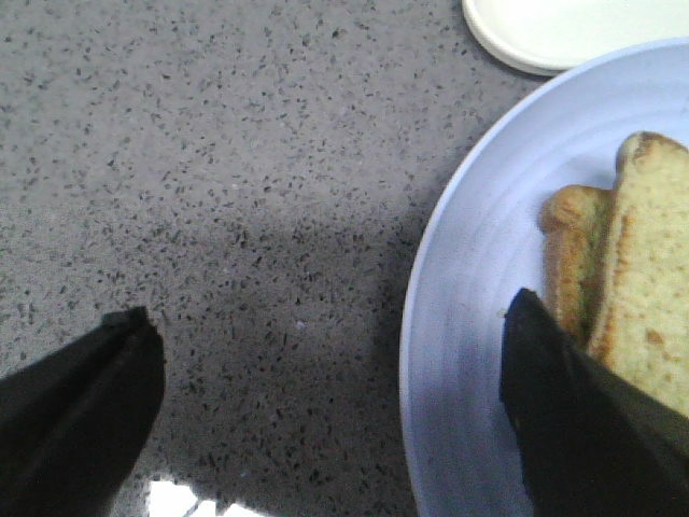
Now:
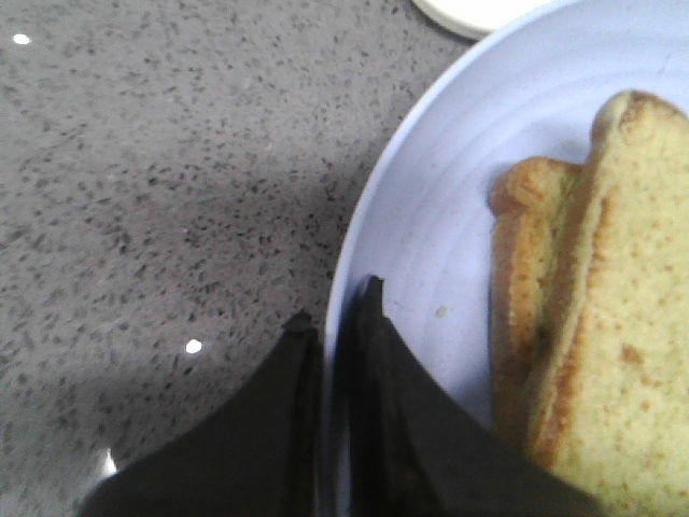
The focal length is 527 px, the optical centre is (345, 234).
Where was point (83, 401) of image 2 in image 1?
[215, 363]
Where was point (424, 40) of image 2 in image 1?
[489, 75]
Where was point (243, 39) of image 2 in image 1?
[340, 76]
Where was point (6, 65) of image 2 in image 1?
[154, 97]
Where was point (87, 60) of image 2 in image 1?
[217, 94]
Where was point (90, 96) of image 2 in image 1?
[220, 122]
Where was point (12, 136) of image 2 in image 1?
[159, 153]
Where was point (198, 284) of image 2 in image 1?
[306, 272]
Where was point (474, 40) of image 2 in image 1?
[532, 74]
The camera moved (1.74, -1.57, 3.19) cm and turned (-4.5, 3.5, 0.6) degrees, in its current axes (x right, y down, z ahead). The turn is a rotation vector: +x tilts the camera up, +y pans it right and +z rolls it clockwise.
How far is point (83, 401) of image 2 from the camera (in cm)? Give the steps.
In image 1: (215, 363)
Lens distortion: small
Corrected for the turn = (215, 363) rotated by (4.5, -3.5, -0.6) degrees = (184, 323)
Shift in x = 184 − 83 = 101 px
Pixels from centre = 184 − 345 = -161 px
Depth = (focal length × move right − pixels from centre × move ahead) ÷ shift = (527 × 1.74 − (-161) × 3.19) ÷ 101 = (916.98 − (-513.59)) ÷ 101 = 1430.57 ÷ 101 = 14.2 cm
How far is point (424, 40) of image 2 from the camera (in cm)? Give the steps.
In image 1: (489, 75)
Lens distortion: small
Corrected for the turn = (489, 75) rotated by (4.5, -3.5, -0.6) degrees = (456, 30)
Shift in x = 456 − 424 = 32 px
Pixels from centre = 456 − 345 = 111 px
Depth = (focal length × move right − pixels from centre × move ahead) ÷ shift = (527 × 1.74 − 111 × 3.19) ÷ 32 = (916.98 − 354.09) ÷ 32 = 562.89 ÷ 32 = 17.6 cm
